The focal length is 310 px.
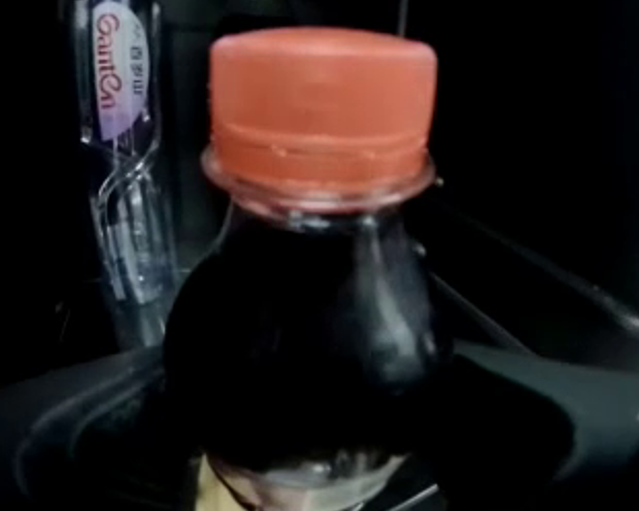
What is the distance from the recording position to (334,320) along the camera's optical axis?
0.249 feet

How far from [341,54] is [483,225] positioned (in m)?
0.213

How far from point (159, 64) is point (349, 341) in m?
0.185

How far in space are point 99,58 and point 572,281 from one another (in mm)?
307

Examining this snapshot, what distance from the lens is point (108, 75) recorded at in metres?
0.128

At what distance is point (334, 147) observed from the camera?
59 mm

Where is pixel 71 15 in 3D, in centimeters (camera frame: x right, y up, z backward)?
(-13.7, 12.5, -10.8)

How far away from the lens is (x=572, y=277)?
17.0cm

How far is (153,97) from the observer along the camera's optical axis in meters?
0.152

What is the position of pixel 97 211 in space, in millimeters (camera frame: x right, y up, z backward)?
(-141, 24, -170)

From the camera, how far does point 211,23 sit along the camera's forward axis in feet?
0.583

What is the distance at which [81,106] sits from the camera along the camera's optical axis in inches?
5.29

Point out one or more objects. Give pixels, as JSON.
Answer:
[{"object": "water bottle", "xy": [116, 85]}]

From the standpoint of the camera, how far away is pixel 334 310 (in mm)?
76
